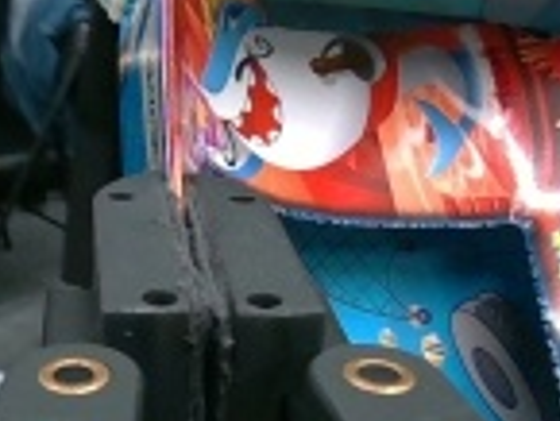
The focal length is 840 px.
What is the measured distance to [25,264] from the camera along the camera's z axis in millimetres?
2407

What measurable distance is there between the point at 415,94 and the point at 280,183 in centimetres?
4.0

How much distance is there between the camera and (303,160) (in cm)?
18.3

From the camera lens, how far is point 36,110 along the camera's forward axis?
7.019 feet

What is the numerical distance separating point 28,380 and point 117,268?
2.2 centimetres

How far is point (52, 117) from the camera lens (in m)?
2.01

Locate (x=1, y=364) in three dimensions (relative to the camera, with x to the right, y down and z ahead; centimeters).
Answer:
(-65.5, 36.4, 188.6)

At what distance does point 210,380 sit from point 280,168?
0.10 metres

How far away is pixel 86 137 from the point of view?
1816 millimetres

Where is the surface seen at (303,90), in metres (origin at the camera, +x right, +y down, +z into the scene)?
(0.004, -0.026, 0.189)

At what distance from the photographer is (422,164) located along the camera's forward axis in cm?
19.3

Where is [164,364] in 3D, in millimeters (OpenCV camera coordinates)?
(-12, 16, 84)

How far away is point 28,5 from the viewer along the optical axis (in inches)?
85.89

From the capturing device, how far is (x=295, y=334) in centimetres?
8.5

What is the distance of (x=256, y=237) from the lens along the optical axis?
0.332 ft
